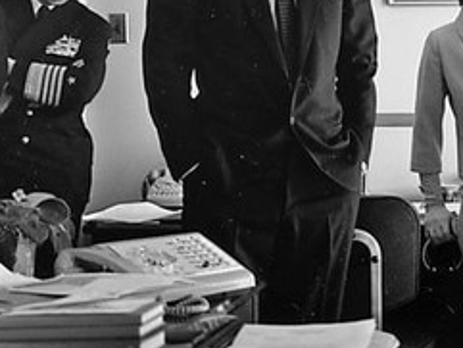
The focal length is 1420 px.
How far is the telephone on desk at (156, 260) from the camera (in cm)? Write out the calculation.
Endpoints: (69, 249), (255, 283)
Physical size ≈ 34.0 cm
Size in pixels = √((255 − 69)² + (283 − 249)²) = 189 px
Depth = focal length × physical size ÷ size in pixels = 1420 × 34.0 ÷ 189 = 255.4 cm
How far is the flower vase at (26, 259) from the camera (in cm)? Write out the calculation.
Endpoints: (27, 238), (22, 275)
Physical size ≈ 7.5 cm
Size in pixels = √((27 − 22)² + (275 − 238)²) = 37 px
Depth = focal length × physical size ÷ size in pixels = 1420 × 7.5 ÷ 37 = 287.8 cm
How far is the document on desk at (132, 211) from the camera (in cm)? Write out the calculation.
Endpoints: (85, 215), (179, 215)
Physical size ≈ 28.4 cm
Size in pixels = 179 − 85 = 94 px
Depth = focal length × physical size ÷ size in pixels = 1420 × 28.4 ÷ 94 = 429.0 cm
